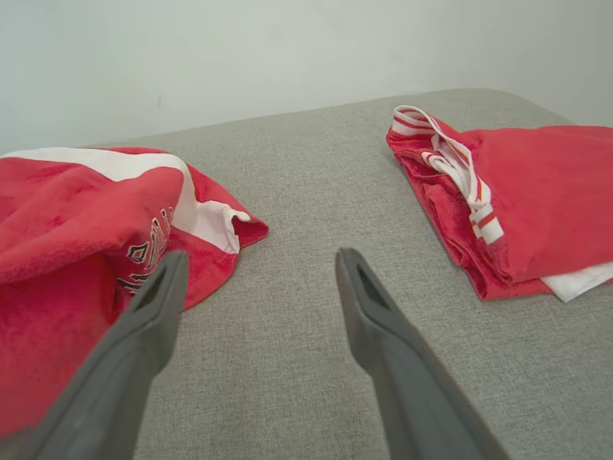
### How far is pixel column 512, row 199 away from the folded garment at column 583, row 184? [cm] Digits only.
5.5

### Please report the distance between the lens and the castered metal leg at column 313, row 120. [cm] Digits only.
Not in this picture.

### From this vantage point, how far off is pixel column 485, row 147? [cm] Digits only.
27.9

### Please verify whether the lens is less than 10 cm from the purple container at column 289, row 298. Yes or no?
Not visible.

